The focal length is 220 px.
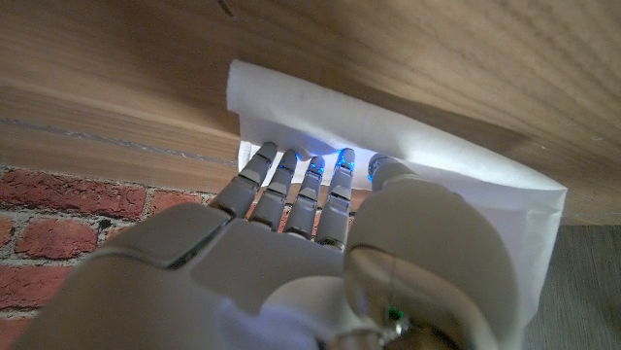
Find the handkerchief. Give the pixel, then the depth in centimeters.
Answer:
(408, 131), 13.4 centimeters

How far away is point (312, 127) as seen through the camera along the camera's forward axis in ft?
0.407

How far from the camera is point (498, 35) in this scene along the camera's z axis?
0.081m

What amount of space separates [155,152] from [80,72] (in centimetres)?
12.5

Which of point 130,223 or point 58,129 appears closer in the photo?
point 58,129

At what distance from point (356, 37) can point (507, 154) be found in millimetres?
168

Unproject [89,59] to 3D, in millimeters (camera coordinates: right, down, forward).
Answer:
(-113, -57, 109)

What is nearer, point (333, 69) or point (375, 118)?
point (333, 69)

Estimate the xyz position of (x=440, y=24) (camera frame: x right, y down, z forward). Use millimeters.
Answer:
(46, -53, 79)

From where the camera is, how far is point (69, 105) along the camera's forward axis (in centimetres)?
15.2

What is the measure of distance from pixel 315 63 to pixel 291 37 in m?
0.016

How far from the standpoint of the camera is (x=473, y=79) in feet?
0.335

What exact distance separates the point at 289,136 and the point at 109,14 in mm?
92

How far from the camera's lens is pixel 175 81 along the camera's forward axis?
119 mm

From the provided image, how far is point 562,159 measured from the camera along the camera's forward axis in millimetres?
181

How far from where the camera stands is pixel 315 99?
116mm

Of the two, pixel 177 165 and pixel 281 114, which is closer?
pixel 281 114

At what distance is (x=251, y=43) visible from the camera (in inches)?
3.61
